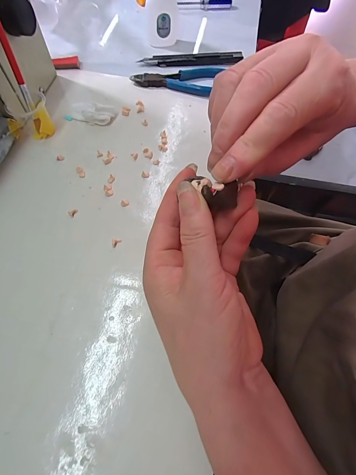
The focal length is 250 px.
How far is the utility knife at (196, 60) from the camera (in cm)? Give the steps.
Opposite edges: (136, 61), (243, 57)
Real span across the line of sight ≈ 14.3 cm
Span in the image = √((243 - 136)² + (61 - 57)²) = 107 px
Distance from the camera = focal length · real span / span in the image = 250 · 14.3 / 107 = 33.4 cm
